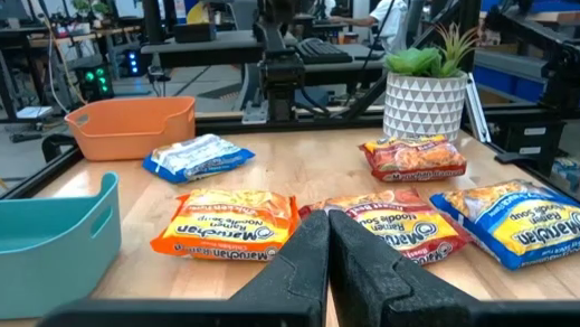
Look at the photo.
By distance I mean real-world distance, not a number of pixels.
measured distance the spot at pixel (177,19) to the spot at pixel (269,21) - 759 millimeters
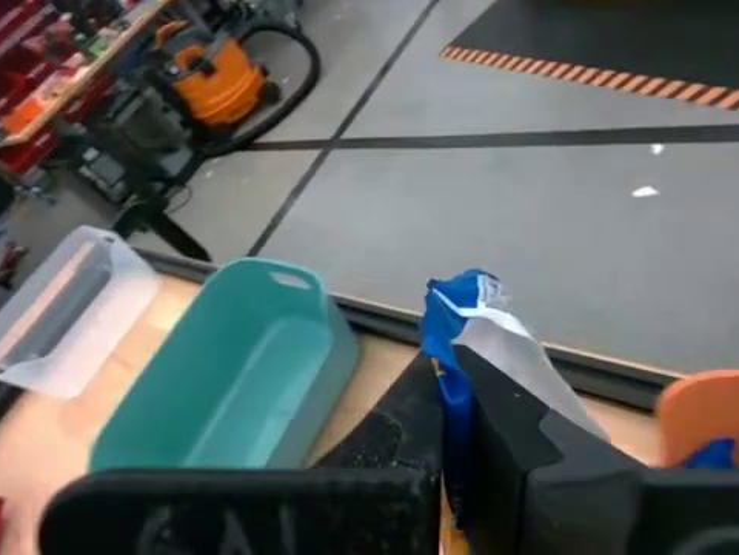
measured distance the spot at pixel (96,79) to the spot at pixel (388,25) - 1570 millimeters
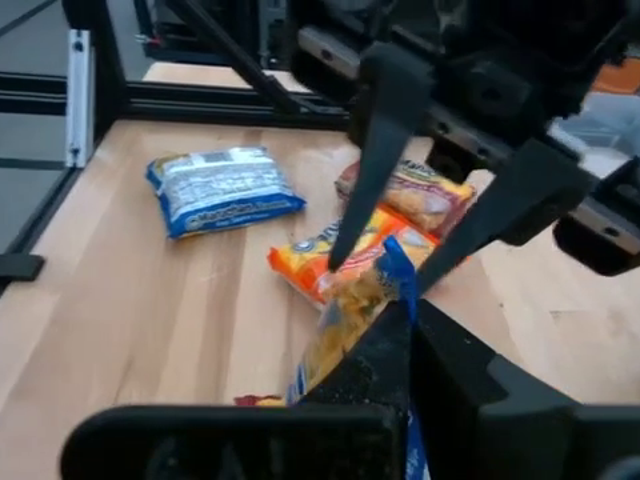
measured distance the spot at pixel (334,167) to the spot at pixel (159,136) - 217 millimeters
